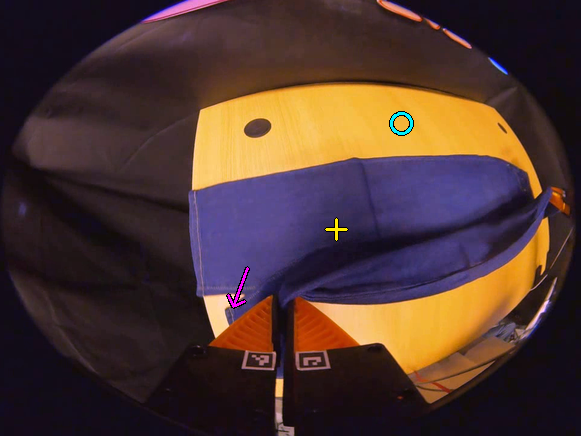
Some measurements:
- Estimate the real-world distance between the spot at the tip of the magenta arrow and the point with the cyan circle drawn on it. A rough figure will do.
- 481 millimeters.
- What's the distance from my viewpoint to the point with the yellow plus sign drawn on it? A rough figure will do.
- 261 millimeters.
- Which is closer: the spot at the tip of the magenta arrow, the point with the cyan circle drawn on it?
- The spot at the tip of the magenta arrow.
